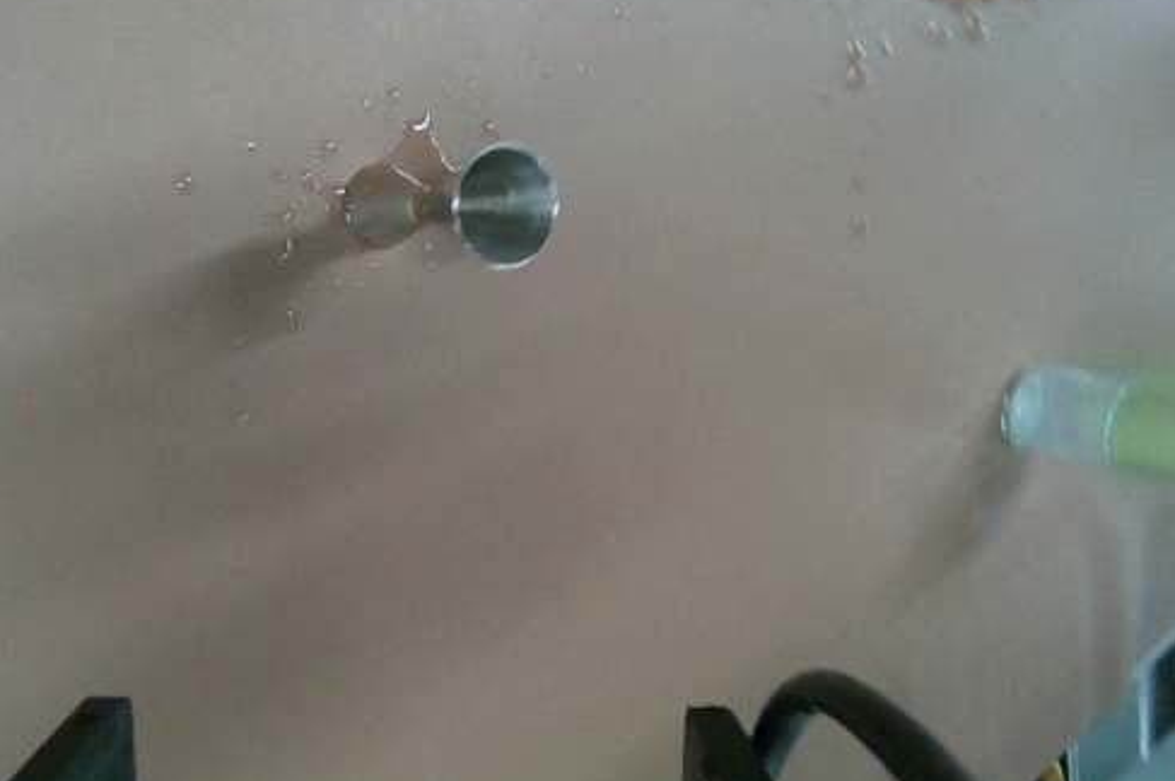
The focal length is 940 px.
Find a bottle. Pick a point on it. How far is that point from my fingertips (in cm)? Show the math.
Where the fingertips would meet: pixel (409, 751), depth ≈ 16.4 cm
Bottle: pixel (1166, 425), depth ≈ 67.2 cm
Forward = object depth − fingertip depth = 67.2 − 16.4 = 50.8 cm
Right of the fingertips ≈ 51.7 cm
Down from the fingertips ≈ -4.3 cm
Straight-line distance = √(forward² + right² + down²) = √(50.8² + 51.7² + (-4.3)²) = 72.6 cm
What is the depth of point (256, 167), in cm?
42.8
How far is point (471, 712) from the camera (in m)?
0.548
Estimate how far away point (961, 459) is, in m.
0.755
